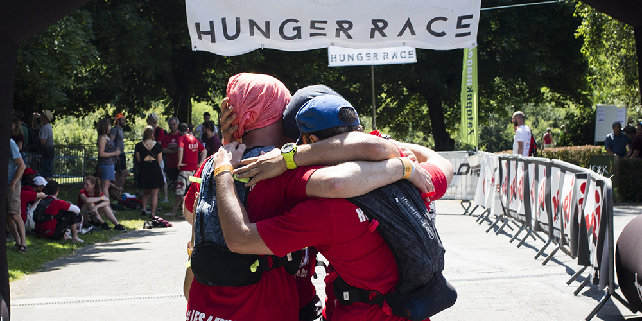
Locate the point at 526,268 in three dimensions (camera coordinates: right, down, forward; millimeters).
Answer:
(2350, 1240, 6129)

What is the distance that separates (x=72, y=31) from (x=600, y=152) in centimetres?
1831

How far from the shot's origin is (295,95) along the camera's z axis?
212 centimetres

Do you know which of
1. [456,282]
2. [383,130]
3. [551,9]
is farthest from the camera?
[383,130]

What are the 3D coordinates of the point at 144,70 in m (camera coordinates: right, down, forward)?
(-5.93, -3.02, 17.92)

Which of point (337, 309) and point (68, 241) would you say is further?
point (68, 241)

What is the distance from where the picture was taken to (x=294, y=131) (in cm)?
215

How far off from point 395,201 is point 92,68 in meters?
21.2

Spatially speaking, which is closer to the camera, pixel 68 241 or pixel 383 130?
pixel 68 241

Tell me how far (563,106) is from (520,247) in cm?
2366

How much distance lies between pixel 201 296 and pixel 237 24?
2.96 metres

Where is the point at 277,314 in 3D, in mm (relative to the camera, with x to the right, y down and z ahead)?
(-170, 597, 2068)

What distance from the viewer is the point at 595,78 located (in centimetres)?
2098

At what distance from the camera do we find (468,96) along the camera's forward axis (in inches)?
465

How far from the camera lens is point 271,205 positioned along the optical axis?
1983 millimetres

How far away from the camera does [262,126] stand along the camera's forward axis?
2.14 meters

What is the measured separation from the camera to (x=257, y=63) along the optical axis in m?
20.0

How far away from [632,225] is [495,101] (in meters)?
26.1

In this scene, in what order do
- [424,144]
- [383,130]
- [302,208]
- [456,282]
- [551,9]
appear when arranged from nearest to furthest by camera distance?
[302,208], [456,282], [551,9], [383,130], [424,144]

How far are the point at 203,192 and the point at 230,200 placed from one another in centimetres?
22

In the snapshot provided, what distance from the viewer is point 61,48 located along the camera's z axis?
11008 millimetres

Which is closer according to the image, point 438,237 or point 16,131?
point 438,237

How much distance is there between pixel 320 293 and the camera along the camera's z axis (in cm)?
516
